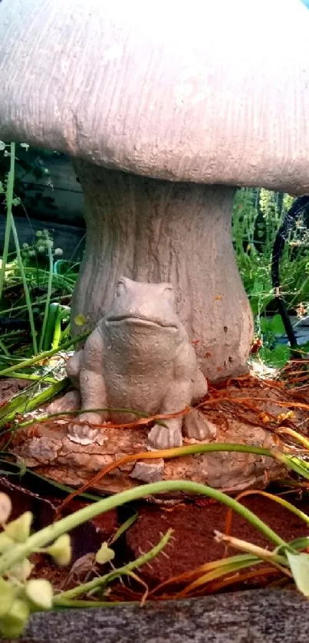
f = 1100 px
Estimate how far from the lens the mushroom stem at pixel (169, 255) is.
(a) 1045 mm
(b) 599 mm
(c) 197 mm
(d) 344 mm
a
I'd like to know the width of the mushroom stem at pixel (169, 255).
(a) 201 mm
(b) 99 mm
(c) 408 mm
a
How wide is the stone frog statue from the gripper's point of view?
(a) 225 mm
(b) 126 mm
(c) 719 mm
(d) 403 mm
b
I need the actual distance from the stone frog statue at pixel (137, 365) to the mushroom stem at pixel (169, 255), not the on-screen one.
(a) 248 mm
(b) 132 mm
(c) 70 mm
b
